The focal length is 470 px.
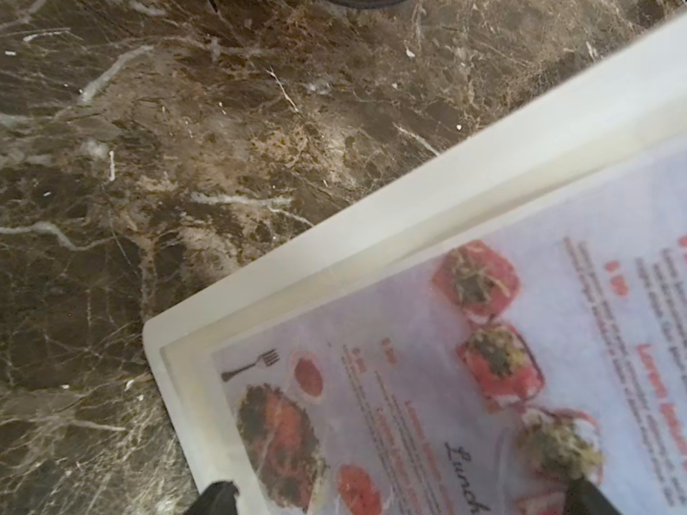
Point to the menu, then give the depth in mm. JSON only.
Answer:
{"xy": [675, 405], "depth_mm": 81}

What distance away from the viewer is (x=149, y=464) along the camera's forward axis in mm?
190

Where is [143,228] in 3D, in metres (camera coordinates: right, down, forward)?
(-0.082, -0.012, 0.207)

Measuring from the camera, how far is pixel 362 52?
0.288 meters

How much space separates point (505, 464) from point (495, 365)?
24 millimetres

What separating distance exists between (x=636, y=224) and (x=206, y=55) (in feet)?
0.719

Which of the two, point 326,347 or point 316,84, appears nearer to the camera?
point 326,347

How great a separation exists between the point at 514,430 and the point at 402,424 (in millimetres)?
32

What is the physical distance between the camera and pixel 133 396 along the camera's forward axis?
0.631 ft

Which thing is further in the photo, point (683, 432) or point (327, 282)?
point (327, 282)

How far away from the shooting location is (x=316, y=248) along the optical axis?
130 millimetres

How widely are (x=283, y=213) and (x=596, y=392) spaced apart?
0.175 m

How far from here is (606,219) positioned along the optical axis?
79 millimetres

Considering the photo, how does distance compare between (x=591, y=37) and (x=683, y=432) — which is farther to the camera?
(x=591, y=37)

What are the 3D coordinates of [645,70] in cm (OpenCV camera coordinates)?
(4.8, -2.8, 6.8)

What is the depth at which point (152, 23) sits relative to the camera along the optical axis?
0.749 ft

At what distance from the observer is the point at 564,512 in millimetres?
91

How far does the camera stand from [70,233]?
0.639 ft
